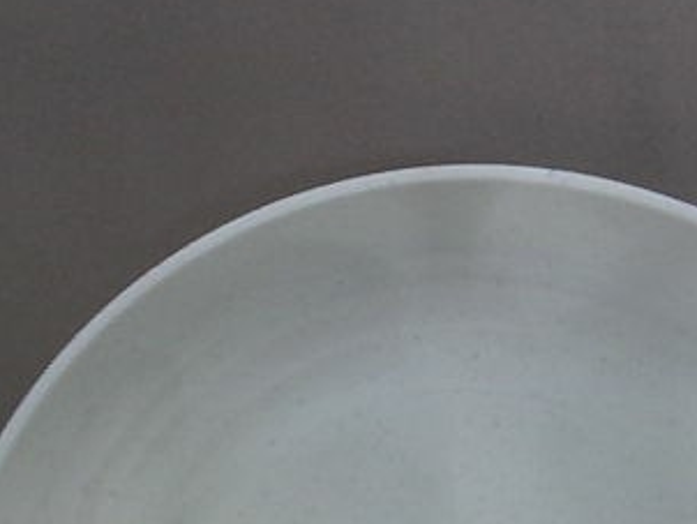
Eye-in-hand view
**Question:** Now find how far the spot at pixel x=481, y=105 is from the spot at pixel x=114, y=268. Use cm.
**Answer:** Around 8.5 cm.

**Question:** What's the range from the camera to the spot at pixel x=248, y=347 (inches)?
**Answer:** Around 8.2 in.

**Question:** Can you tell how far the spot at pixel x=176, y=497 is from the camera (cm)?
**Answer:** It's 21.0 cm away.

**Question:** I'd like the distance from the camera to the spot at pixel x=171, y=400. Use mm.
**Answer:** It's roughly 206 mm from the lens.

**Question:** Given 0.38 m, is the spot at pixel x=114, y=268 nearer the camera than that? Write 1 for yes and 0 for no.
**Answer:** 1

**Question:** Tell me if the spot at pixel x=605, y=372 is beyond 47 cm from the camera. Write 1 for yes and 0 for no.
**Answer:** 0

